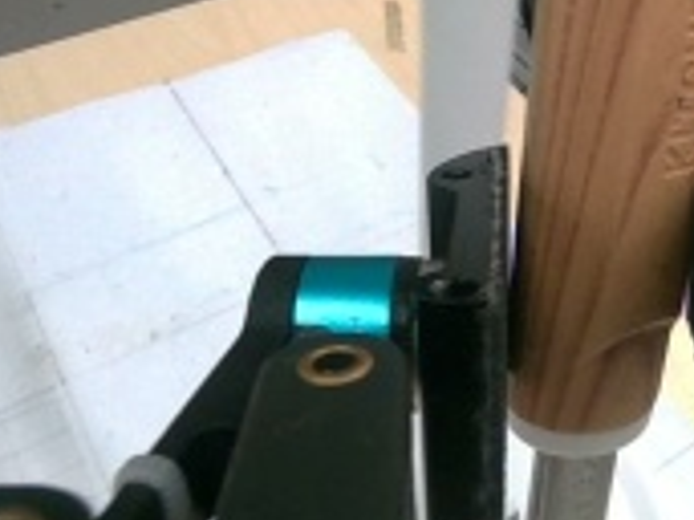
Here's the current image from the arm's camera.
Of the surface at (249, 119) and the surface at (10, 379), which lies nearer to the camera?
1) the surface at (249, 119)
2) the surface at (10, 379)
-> 2) the surface at (10, 379)
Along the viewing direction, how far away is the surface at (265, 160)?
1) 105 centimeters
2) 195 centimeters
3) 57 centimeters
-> 3) 57 centimeters
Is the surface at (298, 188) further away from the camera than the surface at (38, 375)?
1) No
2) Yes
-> 2) Yes
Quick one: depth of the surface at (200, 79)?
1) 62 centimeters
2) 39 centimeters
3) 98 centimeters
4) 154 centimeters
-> 1) 62 centimeters
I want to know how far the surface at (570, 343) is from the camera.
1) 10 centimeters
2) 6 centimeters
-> 1) 10 centimeters
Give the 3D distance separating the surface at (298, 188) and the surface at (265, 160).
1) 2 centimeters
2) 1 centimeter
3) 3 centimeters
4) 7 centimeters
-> 3) 3 centimeters
